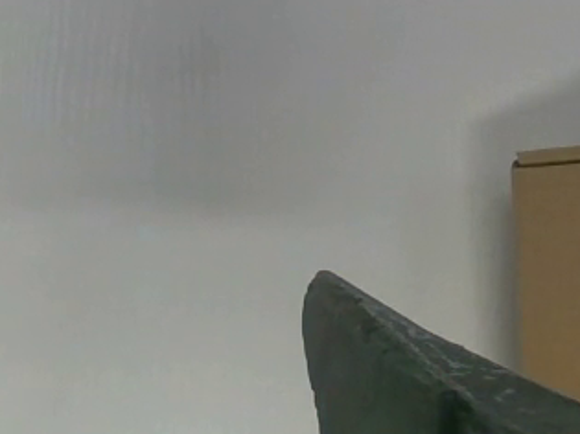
The actual distance between the point at <15, 429> and the point at <383, 54> is close to 22.2 cm.
The direct distance between the point at <446, 219> and the point at <544, 241> works out to 5.2 cm.
A straight line from the point at <135, 425> to the point at <556, 173> would be 18.8 cm long.
From the look of it, the point at <291, 186> is 34.3 cm from the camera.
The camera is separated from the point at <15, 429> by 30.1 cm.
In this image, the depth of the point at <383, 54> is roughly 36.1 cm.
The point at <135, 425> appears at a camera distance of 31.6 cm.
